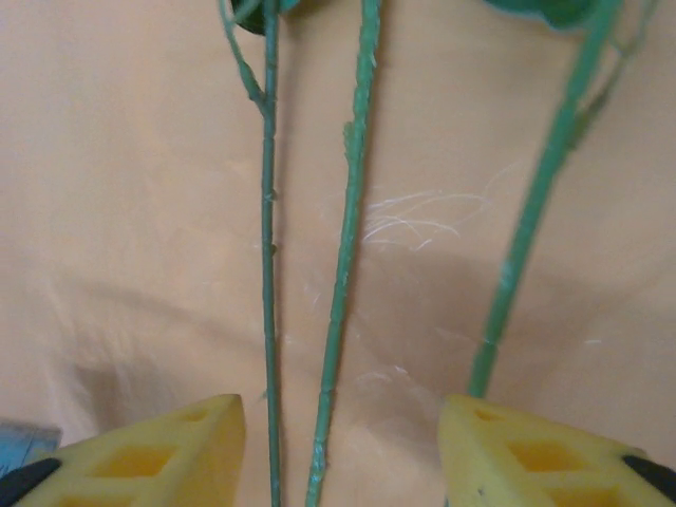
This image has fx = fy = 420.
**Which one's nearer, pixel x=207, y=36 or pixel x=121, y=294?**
Pixel x=207, y=36

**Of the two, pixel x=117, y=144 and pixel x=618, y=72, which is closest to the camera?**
Pixel x=618, y=72

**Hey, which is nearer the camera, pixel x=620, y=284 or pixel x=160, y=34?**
Pixel x=620, y=284

